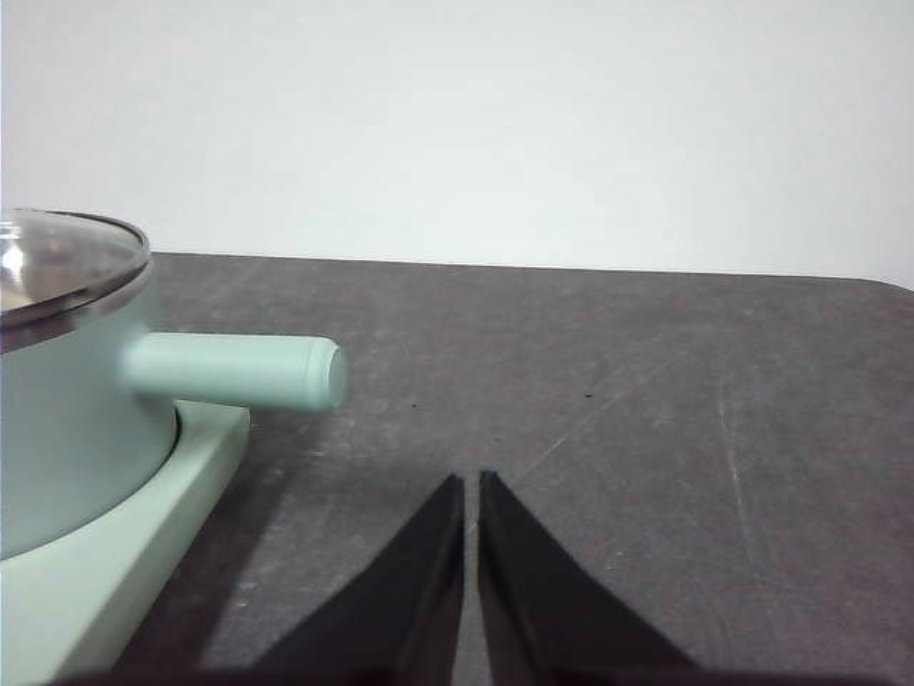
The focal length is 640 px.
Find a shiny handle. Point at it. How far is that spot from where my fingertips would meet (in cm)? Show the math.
Where the fingertips would meet: pixel (473, 495), depth ≈ 12.3 cm
Shiny handle: pixel (280, 372), depth ≈ 24.9 cm
Ahead = object depth - fingertip depth = 24.9 - 12.3 = 12.6 cm
Right of the fingertips ≈ -7.3 cm
Down from the fingertips ≈ -1.7 cm
Total distance = √(ahead² + right² + down²) = √(12.6² + (-7.3)² + (-1.7)²) = 14.7 cm
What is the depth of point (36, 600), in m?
0.220
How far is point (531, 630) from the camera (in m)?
0.072
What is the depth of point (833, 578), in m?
0.316
